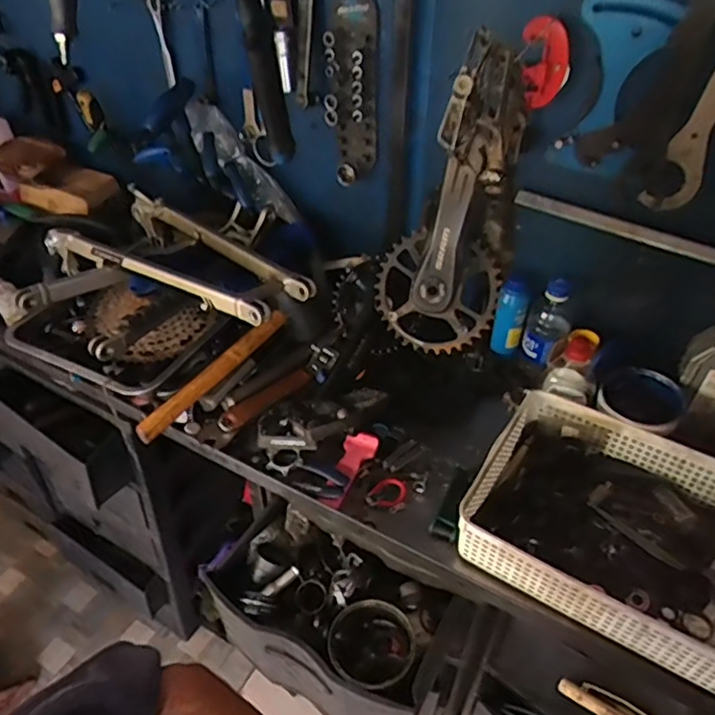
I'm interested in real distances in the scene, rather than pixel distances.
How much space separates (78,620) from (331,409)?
1210mm

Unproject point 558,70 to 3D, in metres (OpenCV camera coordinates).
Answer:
(0.232, -0.331, 0.695)

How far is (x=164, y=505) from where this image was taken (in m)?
1.183

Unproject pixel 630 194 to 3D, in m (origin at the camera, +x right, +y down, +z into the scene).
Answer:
(0.346, -0.206, 0.761)

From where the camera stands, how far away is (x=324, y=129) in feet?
2.992

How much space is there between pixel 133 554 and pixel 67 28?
1032mm

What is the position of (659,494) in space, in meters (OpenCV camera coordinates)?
(0.379, 0.172, 0.755)

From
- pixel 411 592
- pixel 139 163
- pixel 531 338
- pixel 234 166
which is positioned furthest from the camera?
pixel 139 163

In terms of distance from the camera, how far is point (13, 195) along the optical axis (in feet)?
4.212

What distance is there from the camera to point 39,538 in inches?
65.29

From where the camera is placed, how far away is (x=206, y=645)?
1.494 meters

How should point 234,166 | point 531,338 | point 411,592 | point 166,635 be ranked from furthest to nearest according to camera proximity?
1. point 166,635
2. point 234,166
3. point 531,338
4. point 411,592

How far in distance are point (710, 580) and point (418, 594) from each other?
33.9 centimetres

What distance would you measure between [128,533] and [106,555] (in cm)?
13.0

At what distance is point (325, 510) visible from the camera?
2.433ft

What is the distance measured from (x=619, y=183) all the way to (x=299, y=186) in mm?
503

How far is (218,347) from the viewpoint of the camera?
0.911 metres

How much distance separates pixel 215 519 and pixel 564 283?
972 mm

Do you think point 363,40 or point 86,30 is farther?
point 86,30

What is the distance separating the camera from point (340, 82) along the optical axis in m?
0.845

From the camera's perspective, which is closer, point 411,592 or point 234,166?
point 411,592

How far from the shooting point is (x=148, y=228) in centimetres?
106.3

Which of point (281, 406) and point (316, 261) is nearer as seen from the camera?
point (281, 406)
